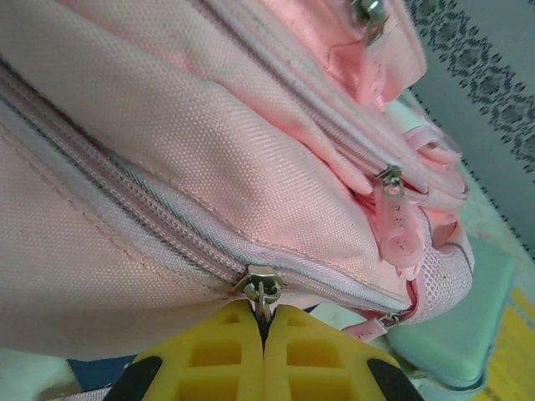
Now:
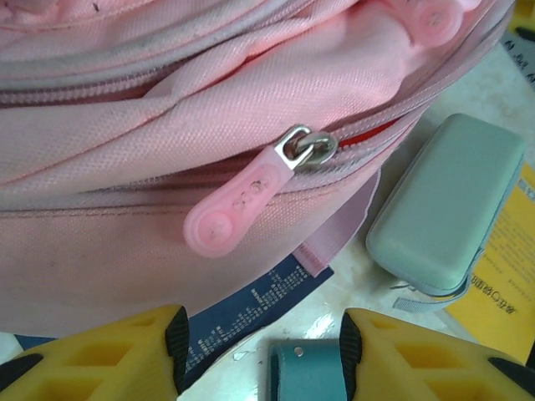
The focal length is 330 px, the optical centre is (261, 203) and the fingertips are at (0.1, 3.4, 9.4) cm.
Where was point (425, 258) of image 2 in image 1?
[444, 347]
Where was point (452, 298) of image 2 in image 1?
[471, 391]
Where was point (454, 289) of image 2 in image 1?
[472, 382]
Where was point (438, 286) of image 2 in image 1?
[458, 376]
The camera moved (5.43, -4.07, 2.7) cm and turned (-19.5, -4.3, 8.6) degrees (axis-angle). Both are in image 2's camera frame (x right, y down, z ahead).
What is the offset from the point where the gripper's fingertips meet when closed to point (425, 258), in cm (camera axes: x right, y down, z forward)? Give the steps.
In image 1: (444, 347)
Lens distortion: small
Corrected for the turn = (444, 347) rotated by (19.5, 4.3, -8.6) degrees = (474, 201)
Disparity in y = 201 - 258 = -57 px
Pixels from centre = 201 - 203 = -2 px
Depth = (focal length * move down - pixels from centre * move ahead) / disparity = (330 * (-4.07) - (-2) * 2.7) / (-57) = (-1343.1 - (-5.4)) / (-57) = -1337.7 / (-57) = 23.5 cm
Right of the camera = (x - centre x) * depth / focal length = (425 - 261) * 23.5 / 330 = 11.7 cm
Down from the camera = (y - centre y) * depth / focal length = (258 - 203) * 23.5 / 330 = 3.9 cm
From the fingertips = (right, down, depth) - fingertips = (11.7, 3.9, 23.5) - (0.1, 3.4, 9.4) = (11.6, 0.5, 14.1) cm
Between the fingers? no
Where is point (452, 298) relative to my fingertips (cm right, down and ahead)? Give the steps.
In image 1: (471, 391)
Lens distortion: small
Corrected for the turn = (471, 391) rotated by (19.5, 4.3, -8.6) degrees = (499, 236)
Disparity in y = 236 - 298 = -62 px
Pixels from centre = 236 - 203 = 33 px
Depth = (focal length * move down - pixels from centre * move ahead) / disparity = (330 * (-4.07) - 33 * 2.7) / (-62) = (-1343.1 - 89.1) / (-62) = -1432.2 / (-62) = 23.1 cm
Right of the camera: about 13.5 cm
Down from the camera: about 6.8 cm
From the fingertips = (right, down, depth) - fingertips = (13.5, 6.8, 23.1) - (0.1, 3.4, 9.4) = (13.4, 3.4, 13.7) cm
Between the fingers? no
